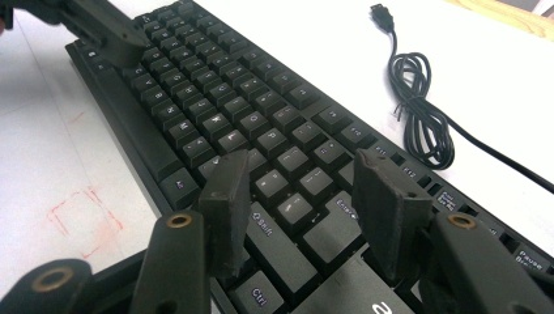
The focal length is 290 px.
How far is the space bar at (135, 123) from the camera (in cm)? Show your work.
Actual size: about 1.5 cm
Opposite edges: (126, 130), (147, 116)
Apparent size = sqrt((147 - 126)^2 + (130 - 116)^2) = 25 px
Depth = focal length * actual size / apparent size = 290 * 1.5 / 25 = 17.4 cm
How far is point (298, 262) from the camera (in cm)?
12.6
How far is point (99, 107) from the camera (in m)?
0.202
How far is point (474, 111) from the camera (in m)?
0.211
